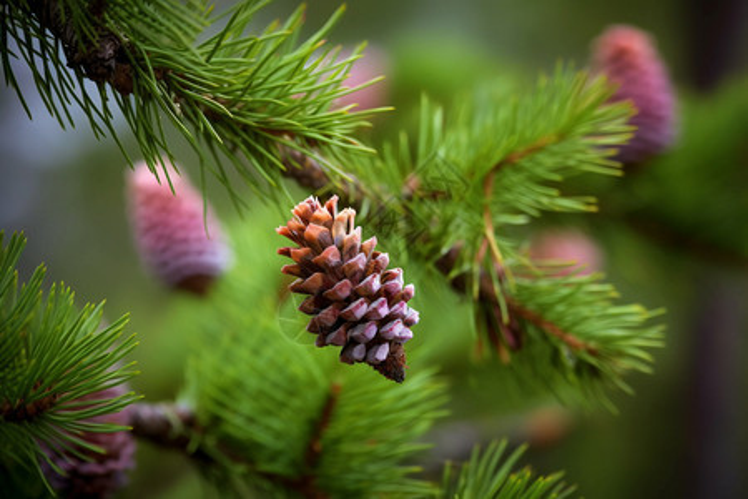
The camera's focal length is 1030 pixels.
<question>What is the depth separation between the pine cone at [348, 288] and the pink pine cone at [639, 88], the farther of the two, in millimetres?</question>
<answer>161 mm</answer>
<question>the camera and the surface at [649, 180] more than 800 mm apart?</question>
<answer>no</answer>
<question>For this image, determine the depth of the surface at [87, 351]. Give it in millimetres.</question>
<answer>262 mm</answer>
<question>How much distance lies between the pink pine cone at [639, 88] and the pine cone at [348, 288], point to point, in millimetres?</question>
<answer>207 mm</answer>
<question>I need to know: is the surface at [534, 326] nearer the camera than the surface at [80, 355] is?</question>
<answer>no</answer>
